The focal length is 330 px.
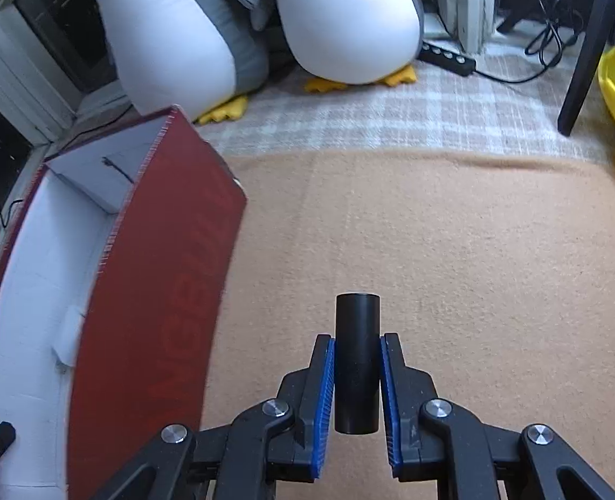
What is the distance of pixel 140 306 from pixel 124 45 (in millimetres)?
270

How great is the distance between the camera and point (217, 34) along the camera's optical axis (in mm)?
255

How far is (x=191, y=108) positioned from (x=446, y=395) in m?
0.334

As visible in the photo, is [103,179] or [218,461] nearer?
[218,461]

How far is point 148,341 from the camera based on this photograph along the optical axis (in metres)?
0.158

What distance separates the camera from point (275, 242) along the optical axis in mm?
234

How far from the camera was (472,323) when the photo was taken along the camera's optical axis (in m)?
0.170

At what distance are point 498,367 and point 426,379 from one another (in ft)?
0.330

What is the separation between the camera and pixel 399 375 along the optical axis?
0.299 feet

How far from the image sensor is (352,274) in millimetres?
207

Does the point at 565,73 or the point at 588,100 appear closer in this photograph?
the point at 588,100

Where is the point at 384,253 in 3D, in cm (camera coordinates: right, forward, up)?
(4.8, 20.6, -0.2)

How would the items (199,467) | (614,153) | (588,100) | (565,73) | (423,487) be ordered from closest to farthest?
1. (199,467)
2. (423,487)
3. (614,153)
4. (588,100)
5. (565,73)

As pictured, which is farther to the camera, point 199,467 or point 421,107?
point 421,107

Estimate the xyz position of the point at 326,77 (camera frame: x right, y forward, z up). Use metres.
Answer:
(0.013, 0.282, 0.161)

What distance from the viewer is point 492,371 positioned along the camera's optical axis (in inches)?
6.09

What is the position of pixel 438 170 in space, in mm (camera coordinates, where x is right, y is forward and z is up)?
(92, 221, 58)

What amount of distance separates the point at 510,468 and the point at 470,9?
1.145ft

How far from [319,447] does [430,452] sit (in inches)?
1.03

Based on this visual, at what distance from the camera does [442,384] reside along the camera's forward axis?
0.529 feet

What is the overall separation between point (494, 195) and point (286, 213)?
149 millimetres

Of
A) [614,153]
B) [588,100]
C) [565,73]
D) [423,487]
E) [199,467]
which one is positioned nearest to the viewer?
[199,467]

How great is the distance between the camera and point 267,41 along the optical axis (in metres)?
0.296
